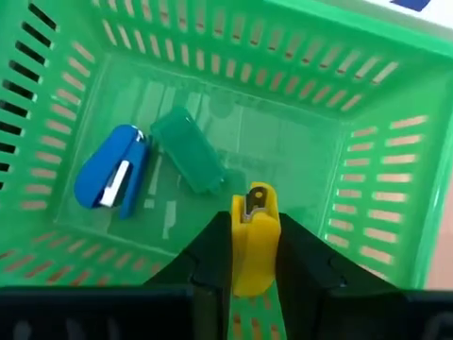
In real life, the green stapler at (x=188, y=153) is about 3.9 cm long.
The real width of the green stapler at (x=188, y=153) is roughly 1.7 cm.
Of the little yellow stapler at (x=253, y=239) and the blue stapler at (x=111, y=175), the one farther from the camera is the blue stapler.
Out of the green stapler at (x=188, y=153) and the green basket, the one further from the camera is the green stapler.
